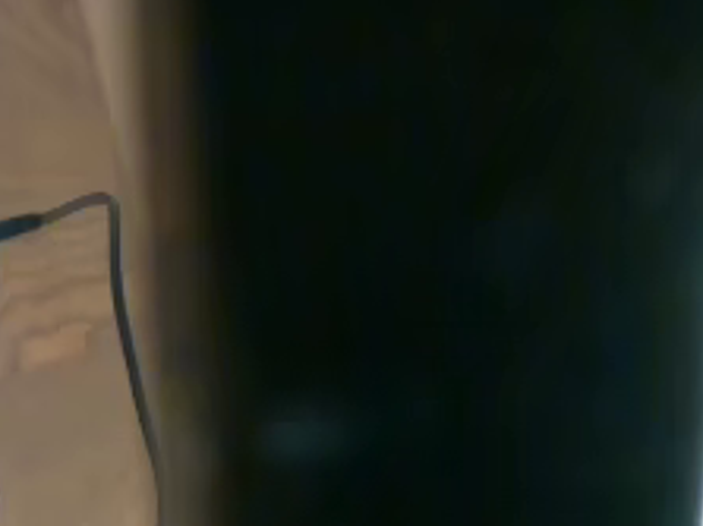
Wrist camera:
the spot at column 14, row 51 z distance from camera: 72.3 centimeters
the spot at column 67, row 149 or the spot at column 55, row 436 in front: The spot at column 55, row 436
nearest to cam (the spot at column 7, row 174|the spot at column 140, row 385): The spot at column 7, row 174
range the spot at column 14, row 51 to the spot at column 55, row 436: 26.6 centimeters
